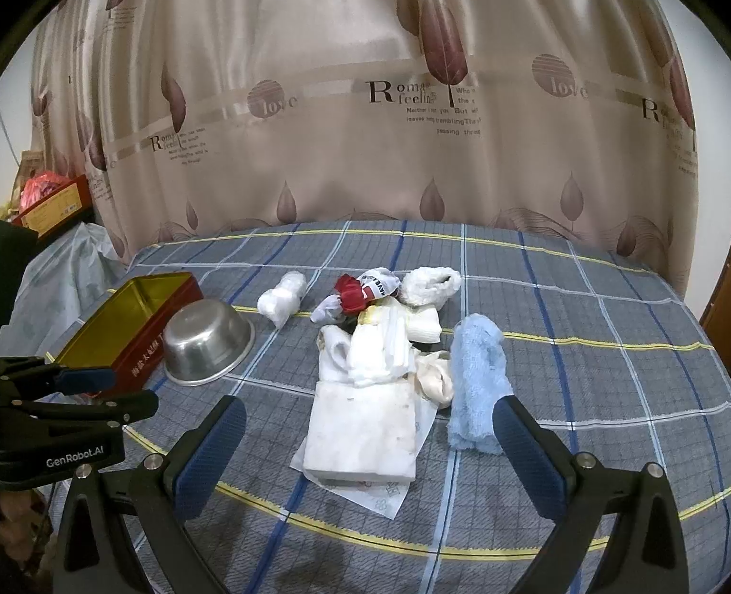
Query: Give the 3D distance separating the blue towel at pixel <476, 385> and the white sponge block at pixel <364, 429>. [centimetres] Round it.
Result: 8 cm
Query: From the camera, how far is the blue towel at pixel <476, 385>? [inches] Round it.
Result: 7 in
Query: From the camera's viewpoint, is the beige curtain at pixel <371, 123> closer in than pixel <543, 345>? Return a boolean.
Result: false
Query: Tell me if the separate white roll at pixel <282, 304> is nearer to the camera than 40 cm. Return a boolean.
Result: true
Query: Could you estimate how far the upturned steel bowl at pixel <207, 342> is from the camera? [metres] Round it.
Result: 0.27 m
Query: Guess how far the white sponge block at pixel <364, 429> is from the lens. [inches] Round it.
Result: 7 in
